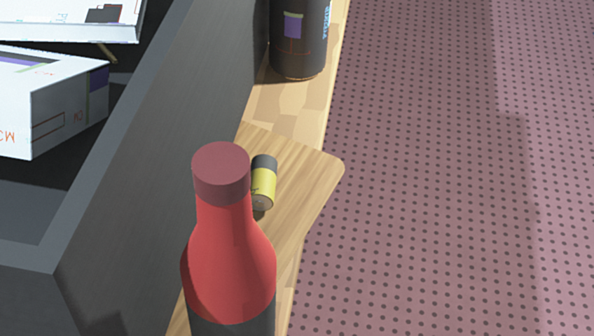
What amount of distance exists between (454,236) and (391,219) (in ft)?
0.476

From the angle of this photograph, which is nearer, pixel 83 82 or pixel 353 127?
pixel 83 82

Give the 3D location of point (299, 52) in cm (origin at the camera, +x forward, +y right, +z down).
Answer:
(69.0, 0.3, -12.4)

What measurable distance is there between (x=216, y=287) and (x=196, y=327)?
0.059 meters

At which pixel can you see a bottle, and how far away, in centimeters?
[227, 250], 35.8 centimeters

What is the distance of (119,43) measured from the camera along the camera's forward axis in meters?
0.748

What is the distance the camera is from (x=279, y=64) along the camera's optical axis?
2.333ft

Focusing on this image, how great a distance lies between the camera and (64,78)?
1.837 feet

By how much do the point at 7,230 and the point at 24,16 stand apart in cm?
22.0

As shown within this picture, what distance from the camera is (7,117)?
1.696 ft

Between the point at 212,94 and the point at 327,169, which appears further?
the point at 327,169

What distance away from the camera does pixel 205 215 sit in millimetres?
341

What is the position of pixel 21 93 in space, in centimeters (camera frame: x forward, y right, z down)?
(50.8, -21.9, -5.9)

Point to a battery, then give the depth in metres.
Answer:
(263, 182), 0.587 metres

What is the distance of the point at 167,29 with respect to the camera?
0.416 m

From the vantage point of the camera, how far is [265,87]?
713 mm

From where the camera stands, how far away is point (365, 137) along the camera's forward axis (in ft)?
5.428

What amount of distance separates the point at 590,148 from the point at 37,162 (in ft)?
4.766

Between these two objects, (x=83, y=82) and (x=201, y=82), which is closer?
(x=201, y=82)
